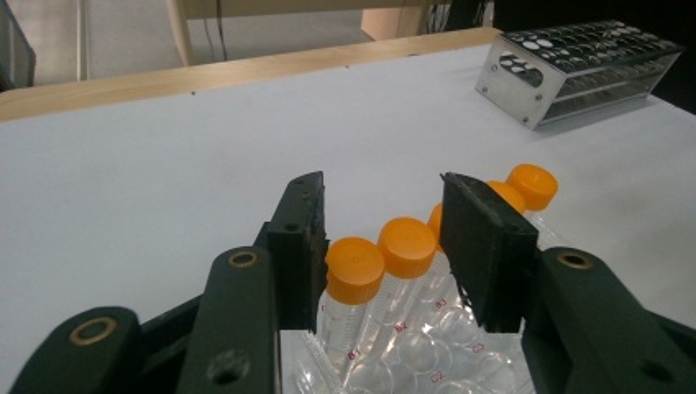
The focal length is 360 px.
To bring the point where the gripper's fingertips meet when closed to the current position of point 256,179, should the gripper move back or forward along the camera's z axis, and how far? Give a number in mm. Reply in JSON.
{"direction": "forward", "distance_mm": 202}

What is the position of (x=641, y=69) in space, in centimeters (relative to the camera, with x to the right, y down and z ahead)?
(36.9, -16.0, 44.4)

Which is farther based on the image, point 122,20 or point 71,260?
point 122,20

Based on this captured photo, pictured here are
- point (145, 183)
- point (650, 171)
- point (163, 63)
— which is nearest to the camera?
point (145, 183)

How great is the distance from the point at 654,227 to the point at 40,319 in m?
0.482

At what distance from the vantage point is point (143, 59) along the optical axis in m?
1.791

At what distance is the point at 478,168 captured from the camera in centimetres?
36.0

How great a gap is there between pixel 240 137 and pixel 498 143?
275 mm

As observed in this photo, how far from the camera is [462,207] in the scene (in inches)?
3.83

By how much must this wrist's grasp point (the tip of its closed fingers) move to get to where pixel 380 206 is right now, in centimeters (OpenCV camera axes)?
(1.8, 0.6, 19.6)

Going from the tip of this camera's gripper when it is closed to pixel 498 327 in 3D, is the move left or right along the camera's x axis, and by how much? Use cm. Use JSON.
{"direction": "right", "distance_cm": 2.5}

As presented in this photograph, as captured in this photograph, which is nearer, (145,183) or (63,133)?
(145,183)

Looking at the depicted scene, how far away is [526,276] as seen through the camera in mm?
77

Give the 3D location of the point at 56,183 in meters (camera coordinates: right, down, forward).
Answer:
(-0.236, -0.011, 0.287)

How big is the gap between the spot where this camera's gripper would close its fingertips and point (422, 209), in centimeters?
20.8

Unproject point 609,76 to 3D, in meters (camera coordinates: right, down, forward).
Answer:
(0.312, -0.143, 0.420)

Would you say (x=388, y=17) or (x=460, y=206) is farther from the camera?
(x=388, y=17)

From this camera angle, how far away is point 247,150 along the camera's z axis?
0.340 metres

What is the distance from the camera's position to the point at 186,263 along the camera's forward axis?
0.818 ft

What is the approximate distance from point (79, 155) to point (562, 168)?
1.529 feet

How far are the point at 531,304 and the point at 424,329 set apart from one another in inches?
3.76

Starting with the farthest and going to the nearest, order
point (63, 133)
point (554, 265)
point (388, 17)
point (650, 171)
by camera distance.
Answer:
point (388, 17)
point (650, 171)
point (63, 133)
point (554, 265)

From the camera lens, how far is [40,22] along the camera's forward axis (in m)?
1.950

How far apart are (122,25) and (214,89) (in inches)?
86.03

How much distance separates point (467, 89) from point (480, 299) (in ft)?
1.444

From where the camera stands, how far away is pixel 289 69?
19.74 inches

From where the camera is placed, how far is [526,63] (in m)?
0.411
